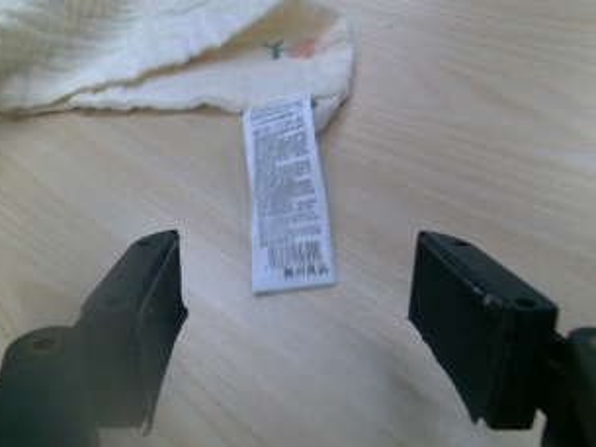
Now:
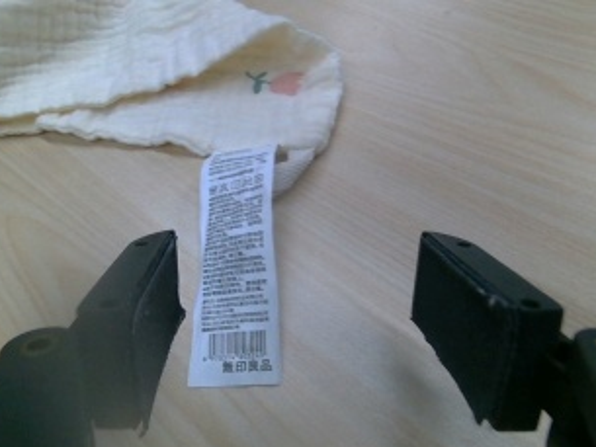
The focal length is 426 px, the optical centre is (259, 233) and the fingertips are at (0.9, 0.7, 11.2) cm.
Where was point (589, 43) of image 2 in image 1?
[516, 52]
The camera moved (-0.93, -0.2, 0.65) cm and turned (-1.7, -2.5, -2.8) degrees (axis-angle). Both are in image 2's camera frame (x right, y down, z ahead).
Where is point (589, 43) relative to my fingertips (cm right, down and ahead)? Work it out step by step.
Match in image 1: (516, 52)
Lens distortion: small
With the camera's turn undone = (516, 52) rotated by (1.7, 2.5, 2.8) degrees = (555, 45)
Shift in x = 555 - 589 = -34 px
Pixels from centre = 555 - 259 = 296 px
Depth = (focal length * move right - pixels from centre * move ahead) / shift = (426 * (-0.93) - 296 * 0.65) / (-34) = (-396.18 - 192.4) / (-34) = -588.58 / (-34) = 17.3 cm
Right of the camera = (x - centre x) * depth / focal length = (589 - 259) * 17.3 / 426 = 13.4 cm
Down from the camera = (y - centre y) * depth / focal length = (43 - 233) * 17.3 / 426 = -7.7 cm
Offset = (right, down, depth) - fingertips = (13.4, -7.7, 17.3) - (0.9, 0.7, 11.2) = (12.5, -8.4, 6.1) cm
Between the fingers? no
